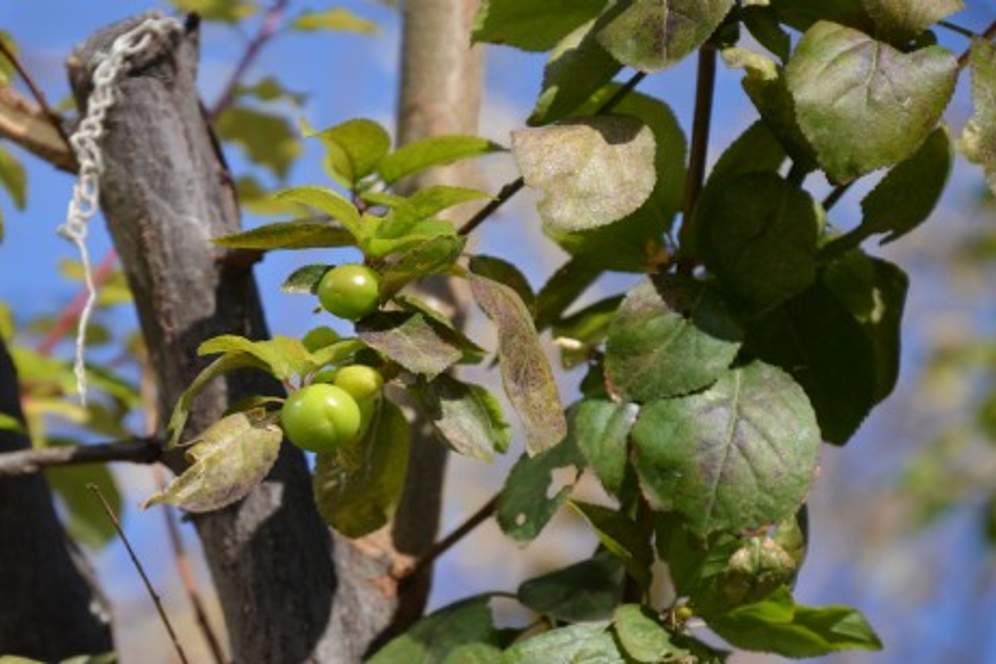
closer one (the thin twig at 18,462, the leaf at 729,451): leaf
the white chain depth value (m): 0.73
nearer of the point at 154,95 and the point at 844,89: point at 844,89
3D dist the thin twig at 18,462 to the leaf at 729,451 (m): 0.23
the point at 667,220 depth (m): 0.66
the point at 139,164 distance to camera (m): 0.73
